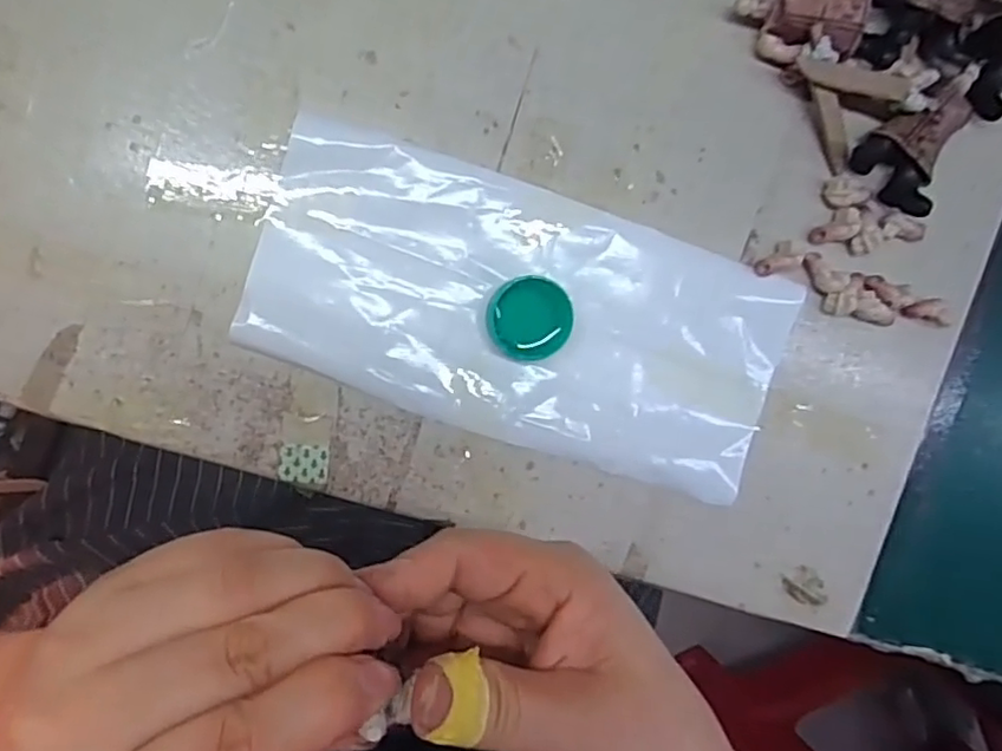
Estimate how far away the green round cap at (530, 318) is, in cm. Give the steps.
Edge pixels: (485, 318), (574, 318)
True size: about 3.5 cm
Apparent size = 574 - 485 = 89 px
Focal length: about 710 px
Depth = focal length * true size / apparent size = 710 * 3.5 / 89 = 27.9 cm
